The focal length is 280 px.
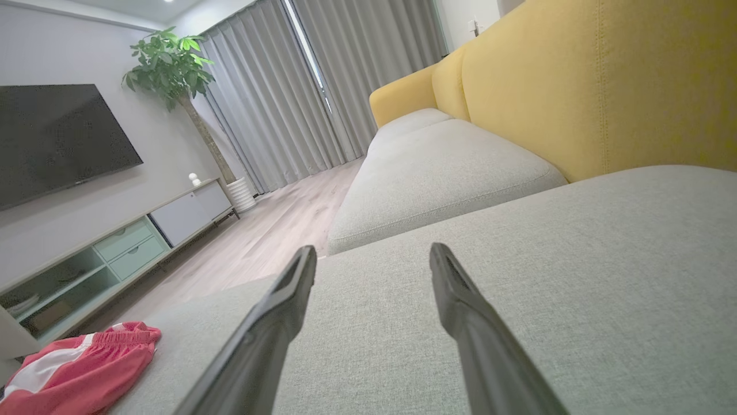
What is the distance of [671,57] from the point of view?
410 millimetres

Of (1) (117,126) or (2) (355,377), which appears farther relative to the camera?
(1) (117,126)

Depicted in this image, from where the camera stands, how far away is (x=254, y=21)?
3.239 metres

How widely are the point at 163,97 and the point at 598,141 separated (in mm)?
3797

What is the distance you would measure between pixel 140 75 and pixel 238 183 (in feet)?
4.350

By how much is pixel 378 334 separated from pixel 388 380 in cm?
5.0

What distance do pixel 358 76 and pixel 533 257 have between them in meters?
3.627

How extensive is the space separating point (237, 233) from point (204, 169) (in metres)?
1.248

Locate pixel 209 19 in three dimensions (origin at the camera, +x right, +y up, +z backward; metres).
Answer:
(-1.849, 2.455, -3.199)

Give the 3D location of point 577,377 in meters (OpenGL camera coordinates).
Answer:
(0.137, -0.097, -0.181)

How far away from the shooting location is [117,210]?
224.5 centimetres

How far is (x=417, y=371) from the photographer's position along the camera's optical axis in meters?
0.226

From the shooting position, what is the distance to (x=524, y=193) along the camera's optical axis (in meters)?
0.572

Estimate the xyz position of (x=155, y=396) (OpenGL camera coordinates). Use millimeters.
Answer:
(-249, -194, -321)

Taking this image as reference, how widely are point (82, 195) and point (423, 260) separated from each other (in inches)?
109.11

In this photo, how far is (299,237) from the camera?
1.857m

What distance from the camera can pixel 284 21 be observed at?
126.31 inches

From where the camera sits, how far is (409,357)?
240 millimetres

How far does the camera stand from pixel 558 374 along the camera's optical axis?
0.187 m

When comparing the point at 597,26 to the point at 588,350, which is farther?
the point at 597,26

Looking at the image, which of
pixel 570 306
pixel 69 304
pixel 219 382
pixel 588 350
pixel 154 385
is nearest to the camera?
pixel 219 382

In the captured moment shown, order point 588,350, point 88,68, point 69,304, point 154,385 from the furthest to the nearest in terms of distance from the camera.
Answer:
point 88,68 > point 69,304 > point 154,385 > point 588,350
